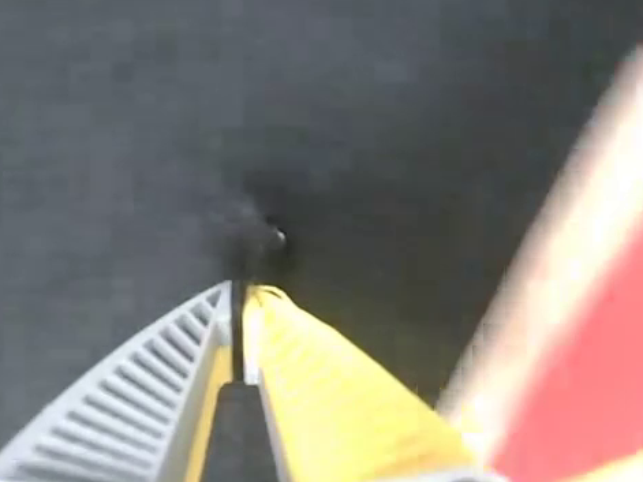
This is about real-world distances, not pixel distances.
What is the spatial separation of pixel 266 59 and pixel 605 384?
0.101 m

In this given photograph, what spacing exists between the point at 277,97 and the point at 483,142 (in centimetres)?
4.2

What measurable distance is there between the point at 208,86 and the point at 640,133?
3.39 inches

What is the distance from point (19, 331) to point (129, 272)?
2.7 centimetres

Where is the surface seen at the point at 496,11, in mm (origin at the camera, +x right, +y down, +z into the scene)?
(33, -44, 119)

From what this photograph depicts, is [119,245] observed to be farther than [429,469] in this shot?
Yes

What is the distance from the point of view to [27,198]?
119 millimetres

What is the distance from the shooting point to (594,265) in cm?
13.5

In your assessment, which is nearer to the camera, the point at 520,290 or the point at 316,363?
the point at 316,363

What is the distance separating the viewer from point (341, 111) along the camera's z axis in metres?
0.121

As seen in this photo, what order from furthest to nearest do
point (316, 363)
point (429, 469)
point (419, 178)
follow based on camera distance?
point (419, 178) > point (316, 363) > point (429, 469)

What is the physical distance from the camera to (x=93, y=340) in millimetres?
129

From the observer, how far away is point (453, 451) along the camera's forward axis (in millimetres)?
87

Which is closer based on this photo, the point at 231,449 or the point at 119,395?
the point at 119,395

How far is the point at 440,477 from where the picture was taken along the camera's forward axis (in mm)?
79

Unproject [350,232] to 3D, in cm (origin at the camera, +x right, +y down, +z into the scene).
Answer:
(0.6, -0.2, 12.8)

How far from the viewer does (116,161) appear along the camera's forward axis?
0.119 m

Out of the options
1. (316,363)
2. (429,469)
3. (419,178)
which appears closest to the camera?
(429,469)

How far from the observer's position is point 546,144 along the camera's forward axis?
0.417 feet

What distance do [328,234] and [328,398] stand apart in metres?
0.039

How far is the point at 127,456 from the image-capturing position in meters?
0.082

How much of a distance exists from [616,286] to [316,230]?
0.064 metres

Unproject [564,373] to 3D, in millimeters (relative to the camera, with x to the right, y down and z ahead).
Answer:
(52, 28, 141)
